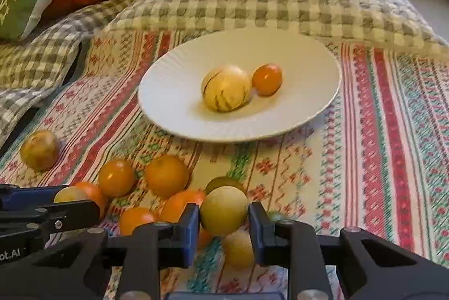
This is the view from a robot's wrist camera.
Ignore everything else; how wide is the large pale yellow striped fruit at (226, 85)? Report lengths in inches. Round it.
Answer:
2 in
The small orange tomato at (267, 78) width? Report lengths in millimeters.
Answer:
33 mm
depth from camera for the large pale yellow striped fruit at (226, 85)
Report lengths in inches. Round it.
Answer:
12 in
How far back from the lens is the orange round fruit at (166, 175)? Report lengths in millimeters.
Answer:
245 mm
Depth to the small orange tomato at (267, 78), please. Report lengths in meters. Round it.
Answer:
0.32 m
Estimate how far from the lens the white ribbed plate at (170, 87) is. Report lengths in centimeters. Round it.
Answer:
33 cm
